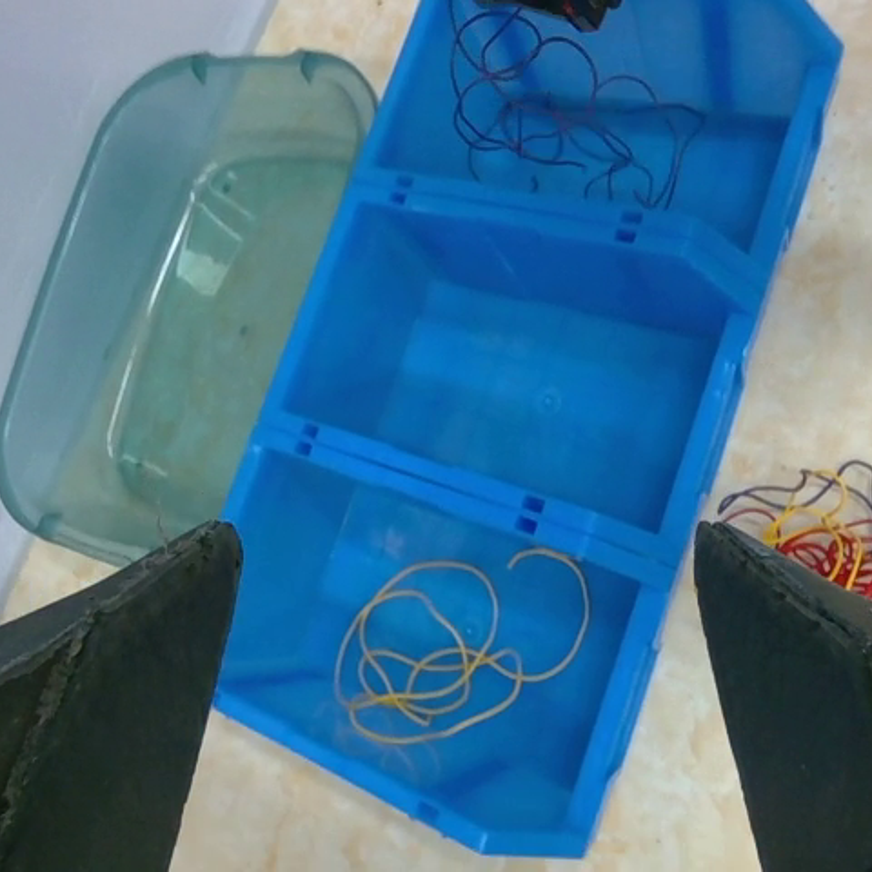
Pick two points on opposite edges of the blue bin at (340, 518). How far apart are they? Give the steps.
Real span ≈ 14.8 cm
Edges: (369, 791), (471, 497)
Apparent span = √((471 − 369)² + (791 − 497)²) = 311 px
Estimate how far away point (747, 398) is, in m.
0.463
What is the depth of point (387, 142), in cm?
46.4
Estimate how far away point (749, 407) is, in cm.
46.2
